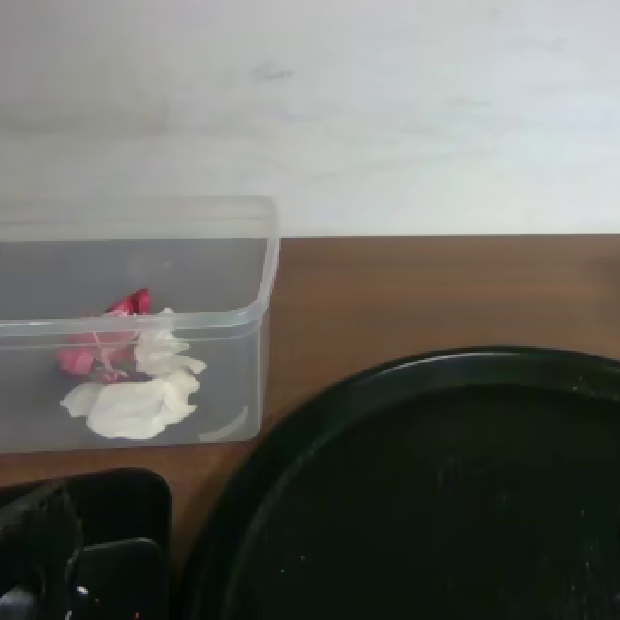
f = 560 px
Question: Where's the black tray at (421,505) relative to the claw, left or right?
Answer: right

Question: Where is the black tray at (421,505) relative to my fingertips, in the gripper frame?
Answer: right by 3.5 cm, down by 15.2 cm, forward by 15.2 cm

